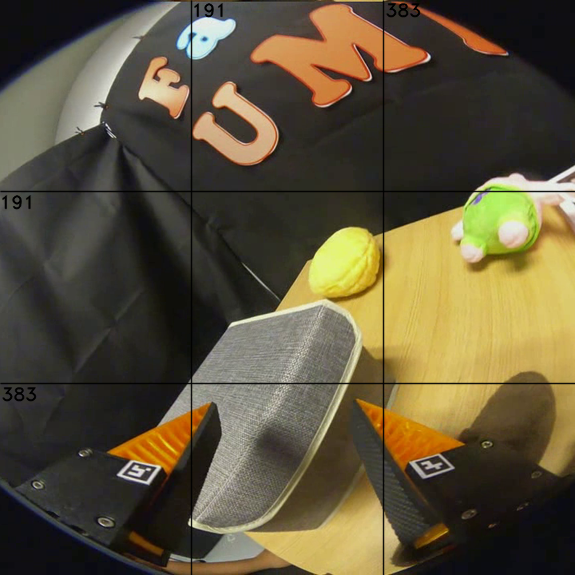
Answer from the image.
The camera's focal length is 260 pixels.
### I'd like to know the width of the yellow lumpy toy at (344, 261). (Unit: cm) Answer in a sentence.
The real-world width of the yellow lumpy toy at (344, 261) is close to 14.5 cm.

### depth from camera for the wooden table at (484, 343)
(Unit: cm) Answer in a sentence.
Looking through the camera, the wooden table at (484, 343) is about 23.8 cm away.

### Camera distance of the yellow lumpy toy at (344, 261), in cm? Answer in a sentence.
The yellow lumpy toy at (344, 261) has a depth from the camera of 46.5 cm.

